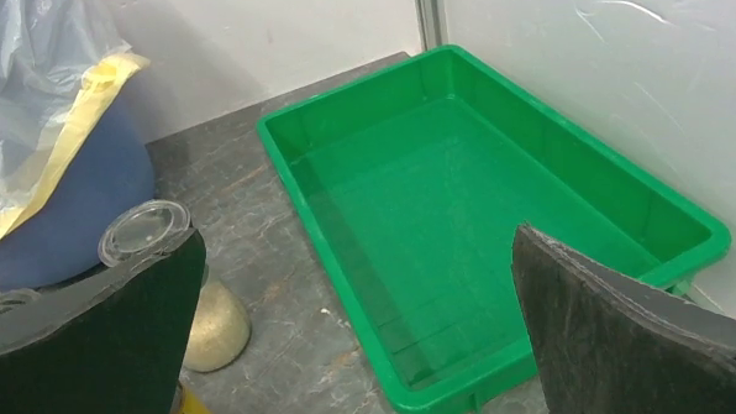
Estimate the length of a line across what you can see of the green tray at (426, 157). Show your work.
Physical span: about 24.2 cm
Edge pixels: (332, 282), (609, 148)
Apparent span = sqrt((609 - 332)^2 + (282 - 148)^2) = 308 px
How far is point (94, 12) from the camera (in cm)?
43.5
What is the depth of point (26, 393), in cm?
7.2
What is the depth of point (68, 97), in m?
0.41
